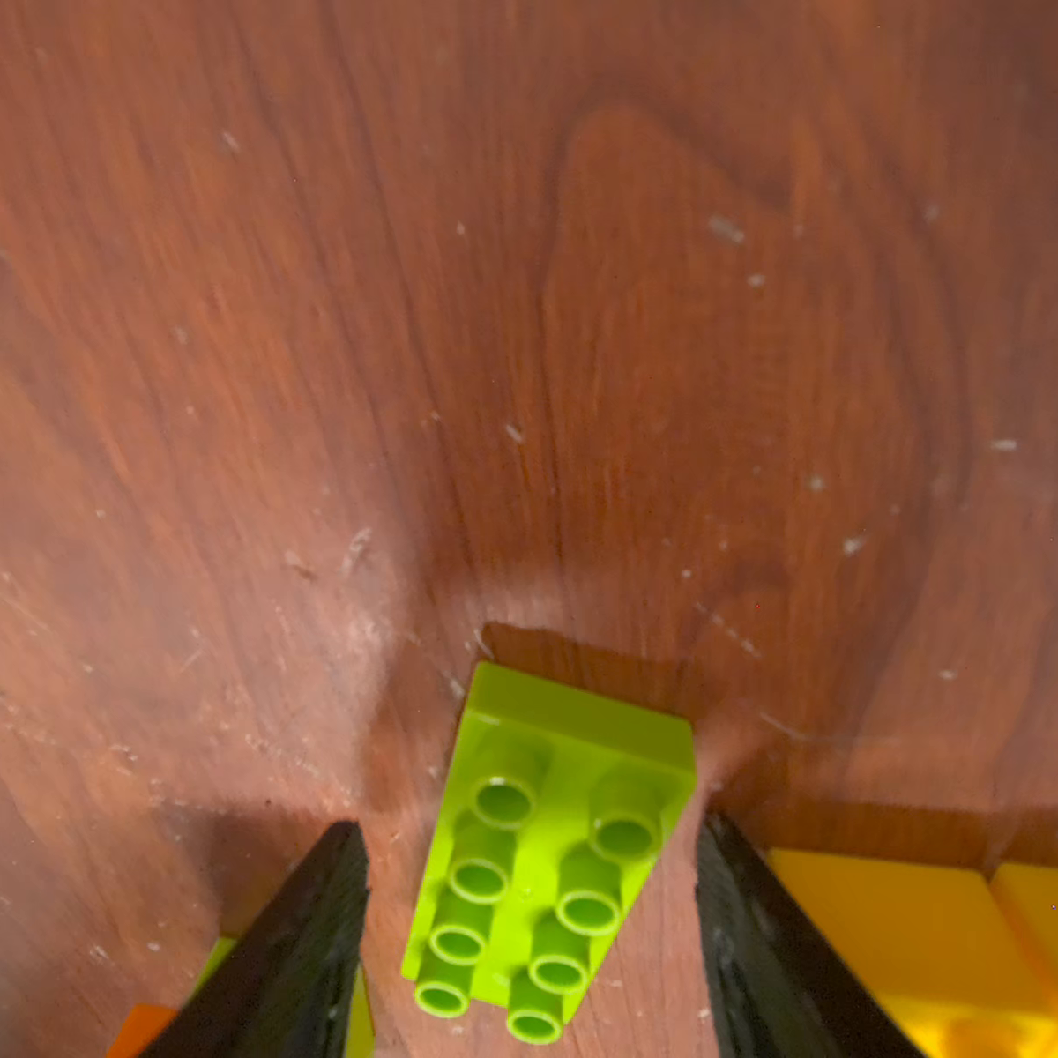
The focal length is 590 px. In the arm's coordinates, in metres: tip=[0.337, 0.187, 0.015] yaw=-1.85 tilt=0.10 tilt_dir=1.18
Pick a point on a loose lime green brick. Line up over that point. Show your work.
Loose lime green brick: at (558, 853)
Where the gripper would land: (543, 859)
Offset right in the image ≈ 0.003 m
Offset up in the image ≈ 0.012 m
Image right, in the arm's axes = (cos(yaw), sin(yaw)) = (cos(-1.85), sin(-1.85)) = (-0.276, -0.961)
Image up, in the arm's axes = (-sin(yaw), cos(yaw)) = (0.961, -0.276)
Move = offset right × image right + offset up × image up = 0.003 × (-0.276, -0.961) + 0.012 × (0.961, -0.276) = (0.011, -0.006) m
Target = tip + move = (0.337, 0.187) + (0.011, -0.006) = (0.348, 0.181) m
Distance to move = √(0.011² + (-0.006)²) = 0.013 m
Lined up to begin with (within 0.02 m)? 0.013 < 0.02, so yes
